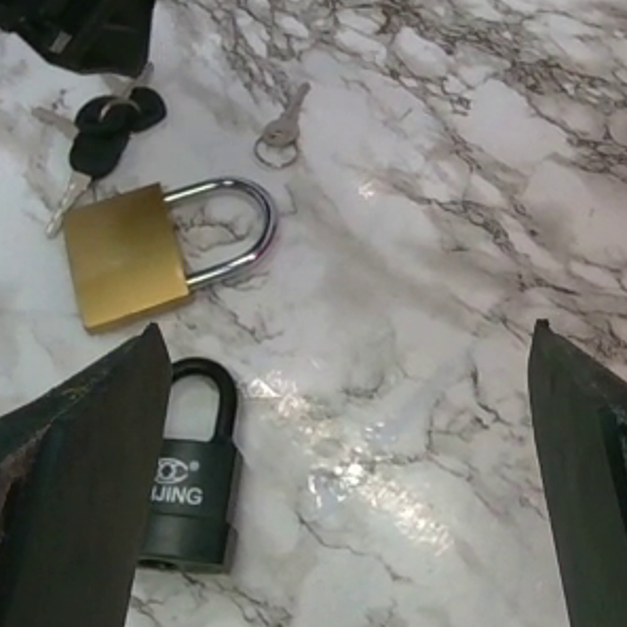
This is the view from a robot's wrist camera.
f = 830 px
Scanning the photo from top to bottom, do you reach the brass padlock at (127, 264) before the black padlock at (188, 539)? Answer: Yes.
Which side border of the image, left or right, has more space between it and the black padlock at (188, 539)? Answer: Right.
